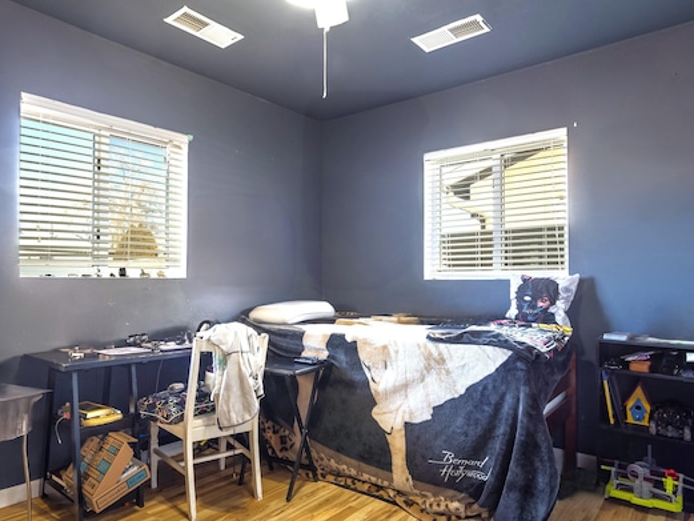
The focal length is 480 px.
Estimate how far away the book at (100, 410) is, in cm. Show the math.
Edge pixels: (79, 414), (120, 410)
Actual span ≈ 21.5 cm
Apparent span = sqrt((120 - 79)^2 + (414 - 410)^2) = 41 px
Distance from the camera = focal length * actual span / apparent span = 480 * 21.5 / 41 = 251.7 cm
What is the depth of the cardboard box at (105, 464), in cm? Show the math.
Edge pixels: (100, 435), (100, 496)
Actual span ≈ 30.4 cm
Apparent span = 496 - 435 = 61 px
Distance from the camera = focal length * actual span / apparent span = 480 * 30.4 / 61 = 239.2 cm
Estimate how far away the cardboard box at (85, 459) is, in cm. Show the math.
Edge pixels: (101, 438), (65, 486)
Actual span ≈ 31.0 cm
Apparent span = sqrt((101 - 65)^2 + (486 - 438)^2) = 60 px
Distance from the camera = focal length * actual span / apparent span = 480 * 31.0 / 60 = 248.0 cm
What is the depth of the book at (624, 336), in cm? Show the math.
Edge pixels: (601, 336), (648, 336)
Actual span ≈ 26.1 cm
Apparent span = 648 - 601 = 47 px
Distance from the camera = focal length * actual span / apparent span = 480 * 26.1 / 47 = 266.6 cm
